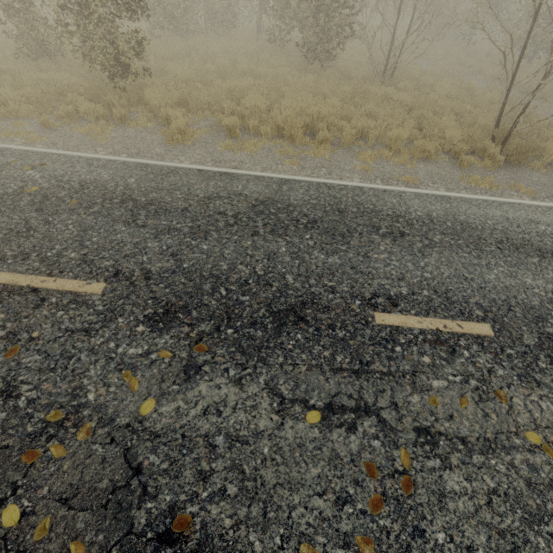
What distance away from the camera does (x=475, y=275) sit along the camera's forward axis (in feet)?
13.8

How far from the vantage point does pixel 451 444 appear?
8.63 feet

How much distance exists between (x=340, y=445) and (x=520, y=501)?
1574mm

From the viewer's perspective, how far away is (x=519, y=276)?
4.28m

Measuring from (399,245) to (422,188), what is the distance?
2.70 m

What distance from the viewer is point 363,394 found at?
2.88m

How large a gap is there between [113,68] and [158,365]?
31.0 ft

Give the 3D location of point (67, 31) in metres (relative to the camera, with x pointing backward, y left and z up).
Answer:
(-7.80, 5.89, 6.91)

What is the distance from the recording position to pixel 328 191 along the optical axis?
18.7ft

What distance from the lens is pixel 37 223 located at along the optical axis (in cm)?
428

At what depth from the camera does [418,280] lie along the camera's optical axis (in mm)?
4051

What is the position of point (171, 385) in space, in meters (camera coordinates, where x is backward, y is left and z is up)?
(-2.80, 1.06, -1.11)

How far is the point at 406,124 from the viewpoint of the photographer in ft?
29.9

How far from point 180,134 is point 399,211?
578 centimetres

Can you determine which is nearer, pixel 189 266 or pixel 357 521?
pixel 357 521

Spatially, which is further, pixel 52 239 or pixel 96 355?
pixel 52 239

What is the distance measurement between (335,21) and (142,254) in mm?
13923

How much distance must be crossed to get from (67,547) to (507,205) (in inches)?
327

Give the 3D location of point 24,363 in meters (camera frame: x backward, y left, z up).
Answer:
(-2.84, 2.59, -0.89)

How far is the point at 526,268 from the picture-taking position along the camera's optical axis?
174 inches

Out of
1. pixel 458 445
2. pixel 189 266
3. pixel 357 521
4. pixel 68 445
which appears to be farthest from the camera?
pixel 189 266

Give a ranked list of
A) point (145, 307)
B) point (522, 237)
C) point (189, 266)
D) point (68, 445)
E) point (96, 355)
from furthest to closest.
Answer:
point (522, 237) > point (189, 266) > point (145, 307) > point (96, 355) > point (68, 445)
